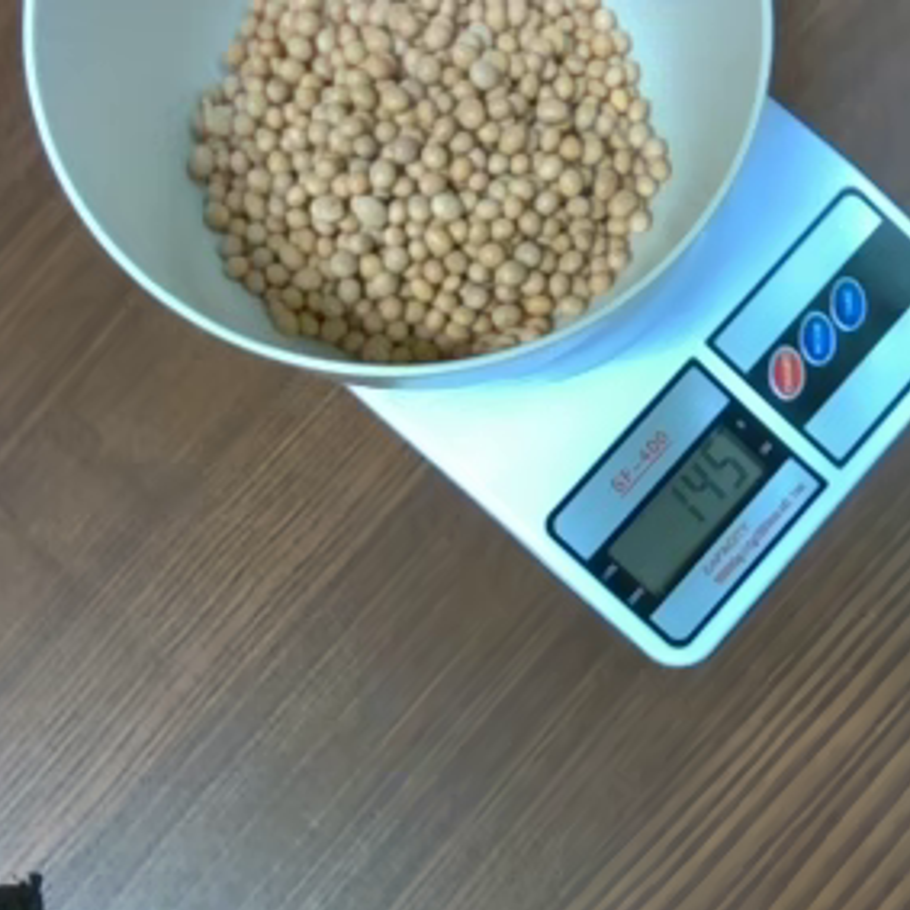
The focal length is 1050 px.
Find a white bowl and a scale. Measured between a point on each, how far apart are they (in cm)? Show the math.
White bowl: pixel (123, 53), depth ≈ 25.2 cm
Scale: pixel (667, 464), depth ≈ 30.5 cm
Gap in the image plane ≈ 16.7 cm
Depth gap = 30.5 - 25.2 = 5.3 cm
Straight-line distance = √(gap in the image plane² + depth gap²) = √(16.7² + 5.3²) = 17.5 cm
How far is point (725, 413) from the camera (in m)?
0.308
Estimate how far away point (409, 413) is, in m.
0.304
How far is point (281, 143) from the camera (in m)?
0.280
